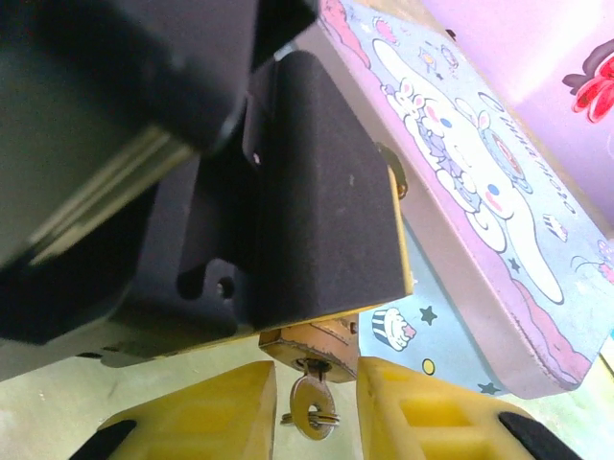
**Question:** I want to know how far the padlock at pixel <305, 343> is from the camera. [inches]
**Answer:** It's 3.5 in away.

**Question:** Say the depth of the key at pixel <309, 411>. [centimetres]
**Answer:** Looks like 9.0 cm.

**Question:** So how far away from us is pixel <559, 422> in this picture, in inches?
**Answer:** Roughly 8.7 in from the viewpoint.

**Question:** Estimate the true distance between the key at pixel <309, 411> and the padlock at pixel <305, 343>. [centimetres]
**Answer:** The distance is about 1.7 cm.

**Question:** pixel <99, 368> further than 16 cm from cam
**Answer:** No

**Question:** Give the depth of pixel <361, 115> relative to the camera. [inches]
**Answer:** Roughly 5.5 in.

